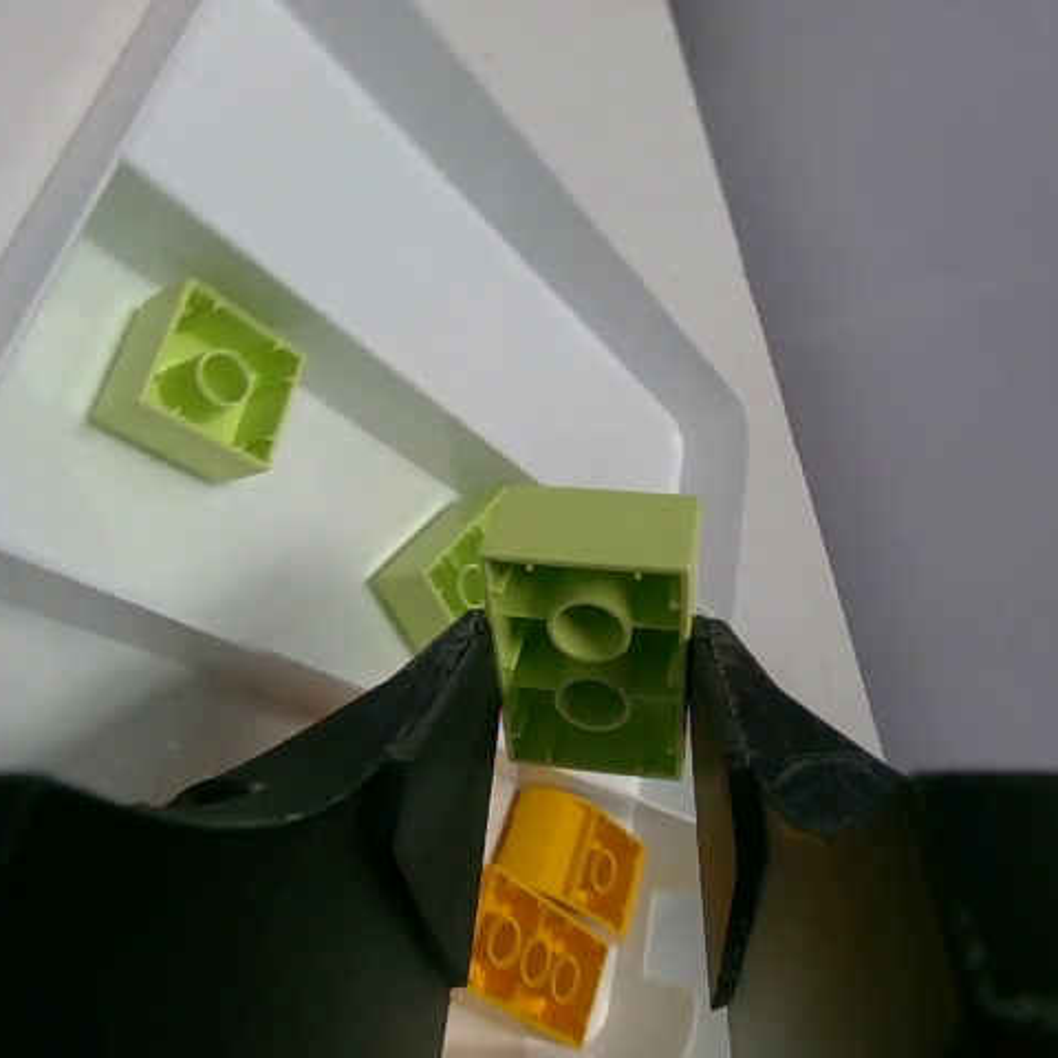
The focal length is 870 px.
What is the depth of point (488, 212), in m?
0.304
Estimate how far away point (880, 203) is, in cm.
51.5
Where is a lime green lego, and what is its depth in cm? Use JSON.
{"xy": [589, 578], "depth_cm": 12.9}
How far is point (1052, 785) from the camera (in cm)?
3.4
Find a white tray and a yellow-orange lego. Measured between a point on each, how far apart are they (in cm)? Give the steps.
White tray: at (514, 232), depth ≈ 31.2 cm
Yellow-orange lego: at (543, 918), depth ≈ 25.6 cm
Gap across the image ≈ 22.4 cm
Depth gap = 31.2 - 25.6 = 5.6 cm
Total distance = √(gap across the image² + depth gap²) = √(22.4² + 5.6²) = 23.1 cm
